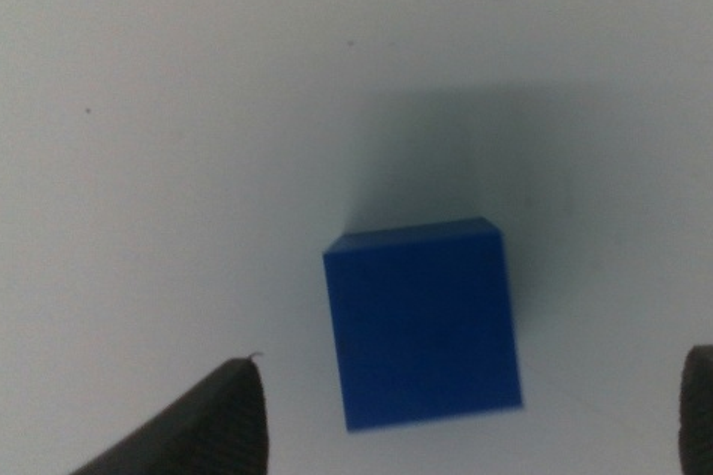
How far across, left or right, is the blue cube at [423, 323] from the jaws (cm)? Left 1.1 centimetres.
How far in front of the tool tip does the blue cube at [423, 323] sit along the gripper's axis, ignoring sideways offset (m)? 0.060 metres.
